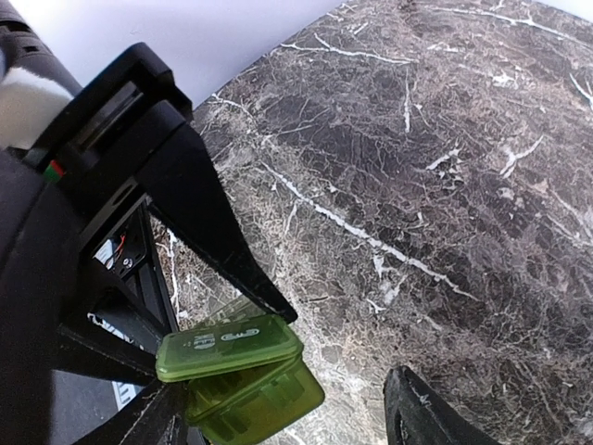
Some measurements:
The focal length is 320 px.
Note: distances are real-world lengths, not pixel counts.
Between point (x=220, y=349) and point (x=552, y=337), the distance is 9 inches.
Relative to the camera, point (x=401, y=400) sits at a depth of 3 inches.
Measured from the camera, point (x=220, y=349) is 3 inches away.
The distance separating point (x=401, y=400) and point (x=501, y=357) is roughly 6 inches.
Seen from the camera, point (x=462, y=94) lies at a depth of 12 inches.
